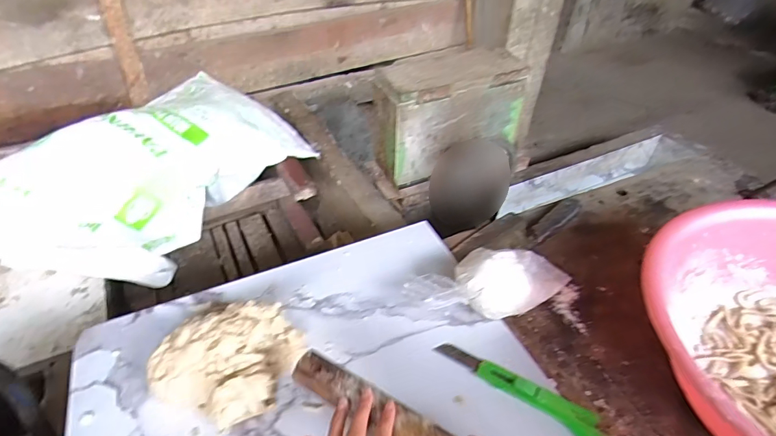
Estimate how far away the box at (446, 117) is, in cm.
106.9
